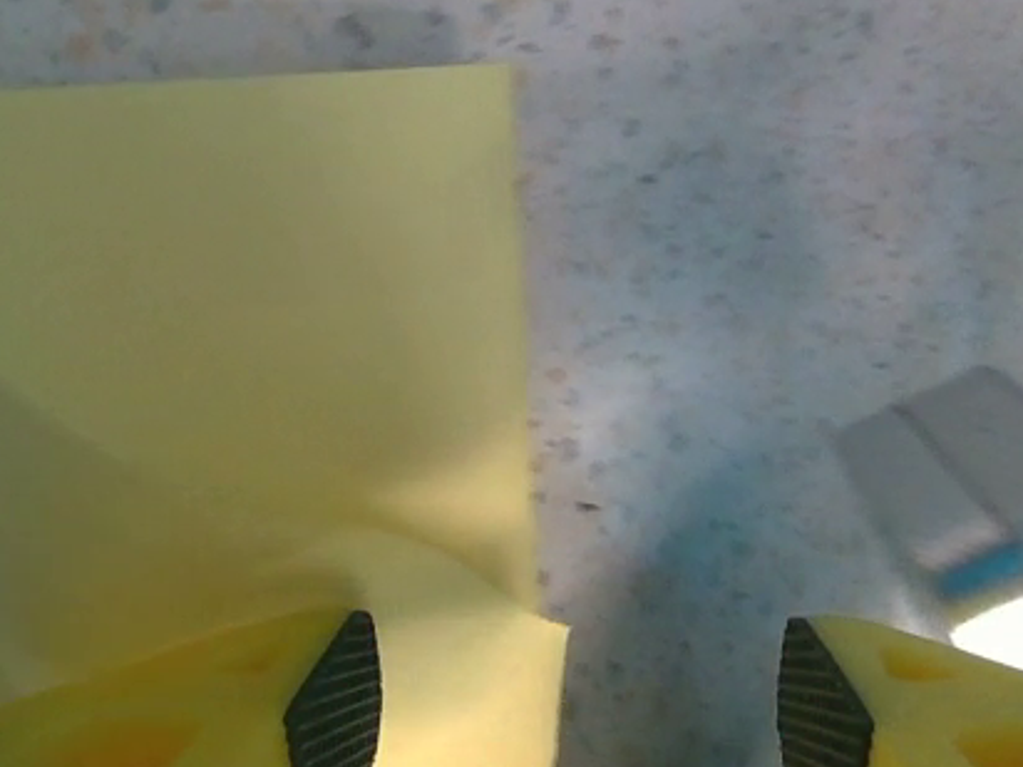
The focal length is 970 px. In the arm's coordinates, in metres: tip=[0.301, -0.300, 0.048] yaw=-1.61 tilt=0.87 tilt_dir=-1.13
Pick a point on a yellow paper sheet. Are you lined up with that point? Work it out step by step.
Yellow paper sheet: pixel (115, 343)
Where the gripper would land if lowered vertically: (384, 569)
Gap right in the image ≈ -0.030 m
Gap up in the image ≈ 0.030 m
Image right, in the arm's axes = (cos(yaw), sin(yaw)) = (cos(-1.61), sin(-1.61)) = (-0.039, -0.999)
Image up, in the arm's axes = (-sin(yaw), cos(yaw)) = (0.999, -0.039)
Move = gap right × image right + gap up × image up = -0.030 × (-0.039, -0.999) + 0.030 × (0.999, -0.039) = (0.031, 0.029) m
New position = tip + move = (0.301, -0.300) + (0.031, 0.029) = (0.332, -0.271) m
Distance to move = √(0.031² + 0.029²) = 0.042 m
Lined up (within 0.02 m)? 0.042 ≥ 0.02, so no
